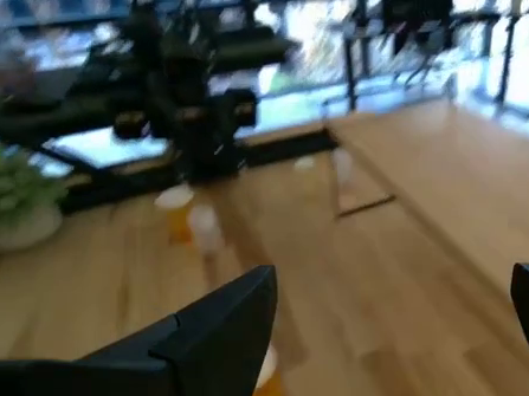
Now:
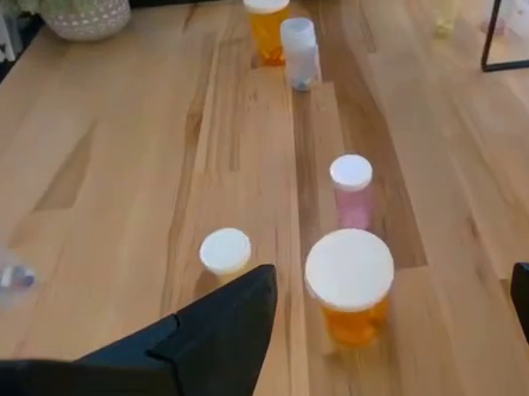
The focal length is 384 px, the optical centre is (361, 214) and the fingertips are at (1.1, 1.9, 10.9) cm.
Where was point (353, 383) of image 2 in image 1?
out of view
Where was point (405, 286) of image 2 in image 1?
[295, 376]
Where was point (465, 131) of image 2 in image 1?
[330, 263]
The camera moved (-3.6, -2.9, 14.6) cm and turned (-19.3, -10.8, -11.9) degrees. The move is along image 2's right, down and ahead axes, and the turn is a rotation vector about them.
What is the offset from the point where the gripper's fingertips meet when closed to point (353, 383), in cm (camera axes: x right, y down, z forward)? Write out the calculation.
Same point in image 1: out of view, so can't triangulate
Depth by eye ≈ 22.2 cm
Right of the camera = (x - centre x) × depth / focal length = (353 - 361) × 22.2 / 384 = -0.5 cm
Down from the camera = (y - centre y) × depth / focal length = (383 - 214) × 22.2 / 384 = 9.8 cm
Offset = (right, down, depth) - fingertips = (-0.5, 9.8, 22.2) - (1.1, 1.9, 10.9) = (-1.6, 7.9, 11.3) cm
Would the fingertips close on that exact spot? no
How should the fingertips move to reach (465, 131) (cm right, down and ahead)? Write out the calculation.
Same point in image 1: (330, 263)
Lens distortion: small
With the camera's turn undone = (330, 263) rotated by (19.3, 10.8, 11.9) degrees = (407, 133)
Disparity in x = 407 - 465 = -58 px
Pixels from centre = 407 - 361 = 46 px
Depth = (focal length × move right - pixels from centre × move ahead) / disparity = (384 × (-3.6) - 46 × 14.6) / (-58) = (-1382.4 - 671.6) / (-58) = -2054 / (-58) = 35.4 cm
Right of the camera = (x - centre x) × depth / focal length = (465 - 361) × 35.4 / 384 = 9.6 cm
Down from the camera = (y - centre y) × depth / focal length = (131 - 214) × 35.4 / 384 = -7.7 cm
Offset = (right, down, depth) - fingertips = (9.6, -7.7, 35.4) - (1.1, 1.9, 10.9) = (8.5, -9.6, 24.5) cm
Would the fingertips close on that exact spot? no
